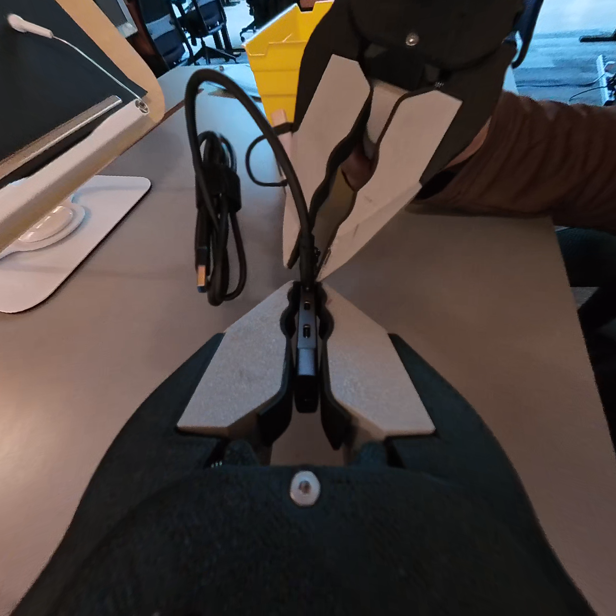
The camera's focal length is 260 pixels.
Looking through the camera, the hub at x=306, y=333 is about 10 cm away.
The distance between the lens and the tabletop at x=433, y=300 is 21 cm.
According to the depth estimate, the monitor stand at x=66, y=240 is 30 cm from the camera.
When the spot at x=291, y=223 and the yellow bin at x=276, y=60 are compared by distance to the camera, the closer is the spot at x=291, y=223.
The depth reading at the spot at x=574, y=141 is 22 cm.
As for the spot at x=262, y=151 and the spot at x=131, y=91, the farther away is the spot at x=262, y=151.
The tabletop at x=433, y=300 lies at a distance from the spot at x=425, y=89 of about 14 cm.
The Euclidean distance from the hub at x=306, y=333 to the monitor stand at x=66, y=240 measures 35 cm.
